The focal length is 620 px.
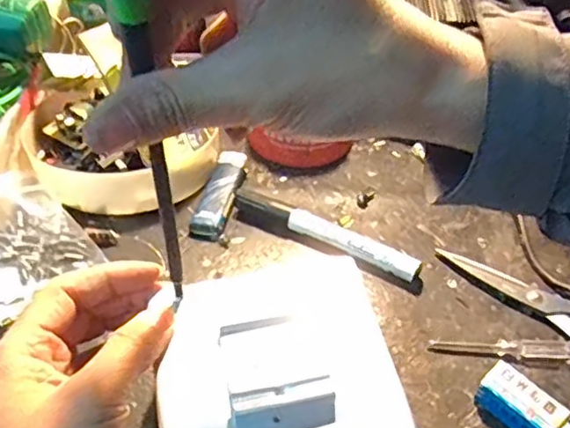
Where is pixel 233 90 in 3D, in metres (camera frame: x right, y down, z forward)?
(-0.016, -0.040, 0.203)

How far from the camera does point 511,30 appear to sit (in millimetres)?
211

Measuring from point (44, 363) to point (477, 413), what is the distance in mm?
233

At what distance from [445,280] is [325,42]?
10.07 inches

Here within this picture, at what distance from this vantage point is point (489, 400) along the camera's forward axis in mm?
339

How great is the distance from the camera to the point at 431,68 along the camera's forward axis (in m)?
0.20

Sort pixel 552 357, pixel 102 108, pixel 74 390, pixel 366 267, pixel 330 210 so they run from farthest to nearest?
pixel 330 210 > pixel 366 267 > pixel 552 357 > pixel 74 390 > pixel 102 108

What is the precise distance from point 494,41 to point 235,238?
0.27 metres

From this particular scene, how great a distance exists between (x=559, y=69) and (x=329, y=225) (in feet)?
0.76

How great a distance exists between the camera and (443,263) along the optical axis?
1.383ft

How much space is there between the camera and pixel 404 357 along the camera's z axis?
1.212ft

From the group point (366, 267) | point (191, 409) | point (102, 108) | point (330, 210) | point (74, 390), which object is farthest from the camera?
point (330, 210)

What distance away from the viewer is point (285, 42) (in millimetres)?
200

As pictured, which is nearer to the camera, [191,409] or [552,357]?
[191,409]

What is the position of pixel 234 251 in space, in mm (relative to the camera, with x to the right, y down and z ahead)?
(-34, 26, 428)

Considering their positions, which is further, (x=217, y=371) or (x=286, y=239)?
(x=286, y=239)

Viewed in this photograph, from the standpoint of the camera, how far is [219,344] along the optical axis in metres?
0.29

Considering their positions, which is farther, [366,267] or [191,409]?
[366,267]

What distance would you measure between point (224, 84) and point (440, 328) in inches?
9.71

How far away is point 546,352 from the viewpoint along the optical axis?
1.205ft

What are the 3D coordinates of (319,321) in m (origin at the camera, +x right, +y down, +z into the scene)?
(0.017, 0.051, 0.292)

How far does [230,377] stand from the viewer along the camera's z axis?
275 mm

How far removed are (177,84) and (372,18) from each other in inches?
2.64
